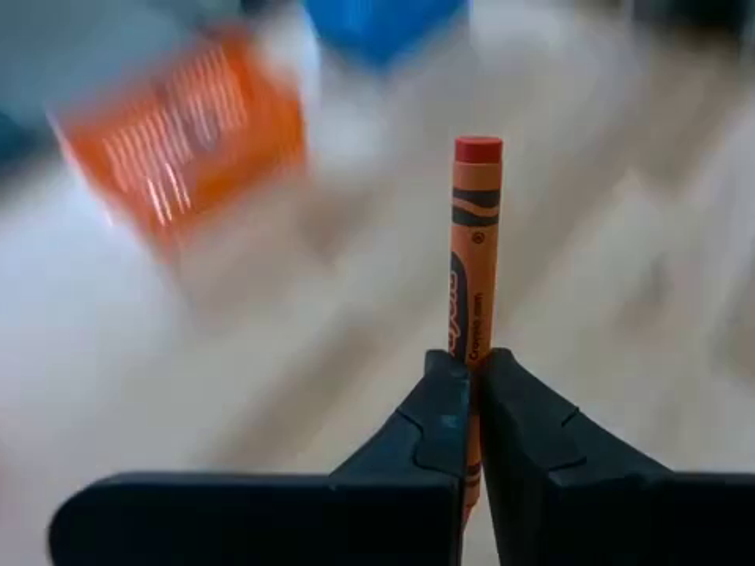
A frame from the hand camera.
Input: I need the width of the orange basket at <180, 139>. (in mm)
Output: The estimated width of the orange basket at <180, 139> is 152 mm.
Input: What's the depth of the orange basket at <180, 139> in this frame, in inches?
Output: Looking through the camera, the orange basket at <180, 139> is about 15.7 in away.
